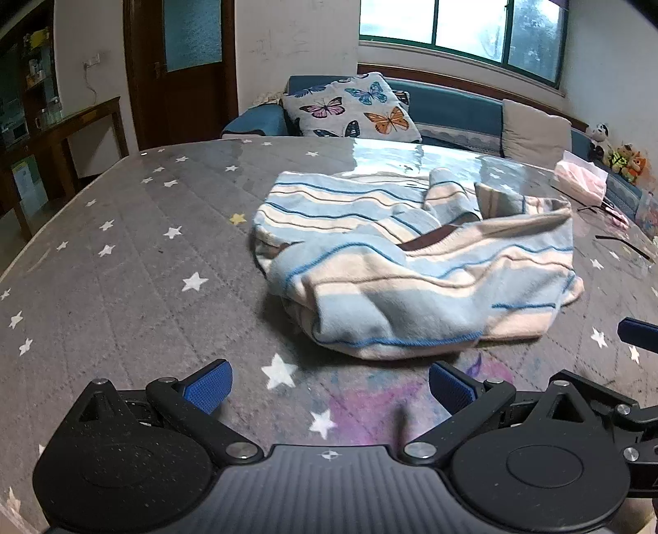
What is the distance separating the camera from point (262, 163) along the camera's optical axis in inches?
17.89

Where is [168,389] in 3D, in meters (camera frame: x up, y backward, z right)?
(-0.034, -0.087, -0.054)

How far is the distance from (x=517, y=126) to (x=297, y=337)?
2.091 meters

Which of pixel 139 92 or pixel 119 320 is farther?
pixel 139 92

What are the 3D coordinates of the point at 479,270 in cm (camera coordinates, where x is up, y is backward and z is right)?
(1.3, -20.5, 10.8)

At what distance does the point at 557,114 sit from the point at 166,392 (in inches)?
126.19

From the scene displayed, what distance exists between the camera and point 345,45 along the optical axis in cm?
148.6

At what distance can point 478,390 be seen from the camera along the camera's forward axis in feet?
0.317

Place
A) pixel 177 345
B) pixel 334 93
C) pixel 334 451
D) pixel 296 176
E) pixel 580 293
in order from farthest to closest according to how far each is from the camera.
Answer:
pixel 334 93 → pixel 296 176 → pixel 580 293 → pixel 177 345 → pixel 334 451

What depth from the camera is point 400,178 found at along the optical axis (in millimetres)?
428

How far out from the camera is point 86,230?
12.48 inches

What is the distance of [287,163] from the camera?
0.451 meters

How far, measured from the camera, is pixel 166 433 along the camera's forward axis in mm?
60

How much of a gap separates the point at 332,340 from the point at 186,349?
109 millimetres

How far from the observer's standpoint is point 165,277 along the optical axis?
252 millimetres

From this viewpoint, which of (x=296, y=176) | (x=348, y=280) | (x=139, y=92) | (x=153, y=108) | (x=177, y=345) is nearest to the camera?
(x=348, y=280)

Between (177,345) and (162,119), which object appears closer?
(177,345)

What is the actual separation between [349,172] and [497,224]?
24.5cm

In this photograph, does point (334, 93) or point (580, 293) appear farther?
point (334, 93)

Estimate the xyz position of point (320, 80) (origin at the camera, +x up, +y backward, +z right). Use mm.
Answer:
(1260, -1548, -65)

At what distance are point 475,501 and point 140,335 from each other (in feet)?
0.786

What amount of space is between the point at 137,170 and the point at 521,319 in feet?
2.068

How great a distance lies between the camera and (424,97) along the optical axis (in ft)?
5.095
